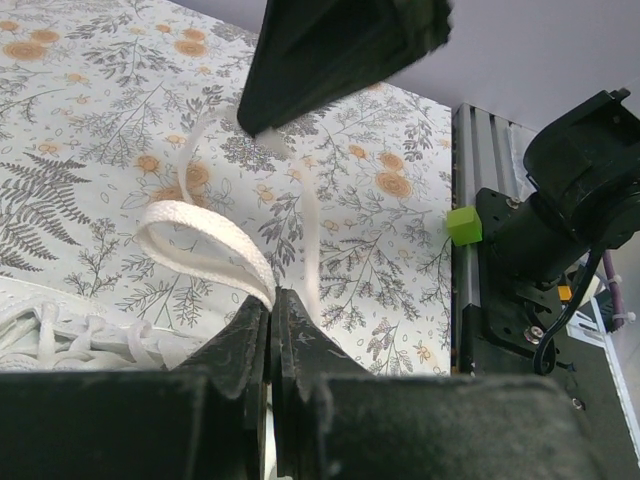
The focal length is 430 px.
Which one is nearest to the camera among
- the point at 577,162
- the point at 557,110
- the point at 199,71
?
the point at 577,162

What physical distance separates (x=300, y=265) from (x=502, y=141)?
1.289ft

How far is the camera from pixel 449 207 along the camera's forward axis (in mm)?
456

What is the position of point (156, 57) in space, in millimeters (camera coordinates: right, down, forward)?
(-190, -212, 485)

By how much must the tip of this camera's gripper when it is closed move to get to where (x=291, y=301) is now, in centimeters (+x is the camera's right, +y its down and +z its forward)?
(0.7, -0.2, -2.2)

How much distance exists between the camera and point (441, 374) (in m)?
0.311

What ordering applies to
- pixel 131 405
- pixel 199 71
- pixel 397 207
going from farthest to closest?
pixel 199 71, pixel 397 207, pixel 131 405

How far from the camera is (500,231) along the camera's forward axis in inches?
15.65

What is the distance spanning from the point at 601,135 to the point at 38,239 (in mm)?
391

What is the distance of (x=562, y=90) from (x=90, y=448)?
716 millimetres

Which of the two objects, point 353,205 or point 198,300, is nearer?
point 198,300

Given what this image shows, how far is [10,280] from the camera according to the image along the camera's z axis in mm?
199

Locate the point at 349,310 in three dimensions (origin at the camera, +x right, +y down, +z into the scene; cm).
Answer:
(2.1, 5.3, 32.4)

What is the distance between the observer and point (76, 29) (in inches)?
18.72

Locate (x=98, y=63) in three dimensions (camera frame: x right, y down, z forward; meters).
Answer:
(-0.238, -0.190, 0.442)

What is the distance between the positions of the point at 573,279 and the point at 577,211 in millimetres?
126

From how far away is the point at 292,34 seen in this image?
0.592 ft

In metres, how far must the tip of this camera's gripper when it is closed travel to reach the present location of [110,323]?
0.075

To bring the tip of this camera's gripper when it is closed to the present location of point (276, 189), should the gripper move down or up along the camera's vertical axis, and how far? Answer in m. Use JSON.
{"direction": "up", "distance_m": 0.066}

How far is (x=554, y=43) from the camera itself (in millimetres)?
582

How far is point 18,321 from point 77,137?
23.9 centimetres

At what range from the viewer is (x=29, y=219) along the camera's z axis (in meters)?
0.287

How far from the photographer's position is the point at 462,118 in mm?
614

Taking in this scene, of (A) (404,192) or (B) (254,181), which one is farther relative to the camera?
(A) (404,192)

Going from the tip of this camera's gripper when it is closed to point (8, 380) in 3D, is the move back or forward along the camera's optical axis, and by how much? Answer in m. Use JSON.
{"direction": "back", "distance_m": 0.118}

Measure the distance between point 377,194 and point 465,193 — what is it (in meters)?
0.112
